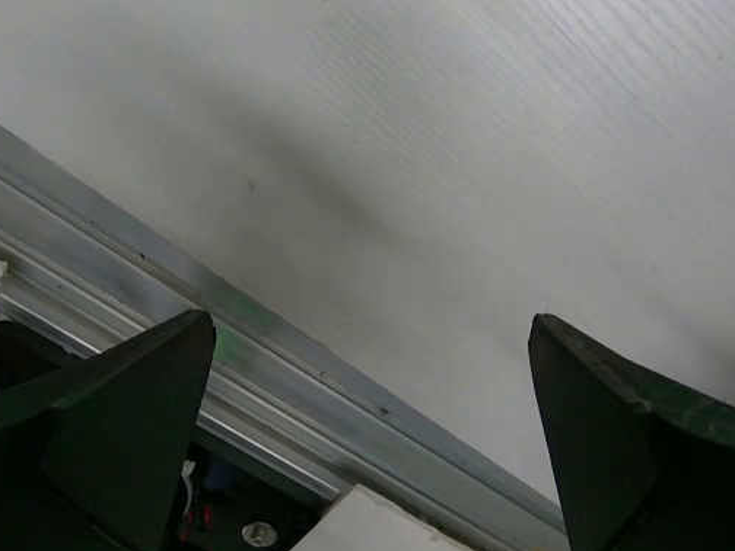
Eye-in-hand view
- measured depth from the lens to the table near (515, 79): 23 cm.
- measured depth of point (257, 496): 32 cm.
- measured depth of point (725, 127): 23 cm.
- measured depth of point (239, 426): 32 cm.
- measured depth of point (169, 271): 28 cm.
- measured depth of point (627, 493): 9 cm.
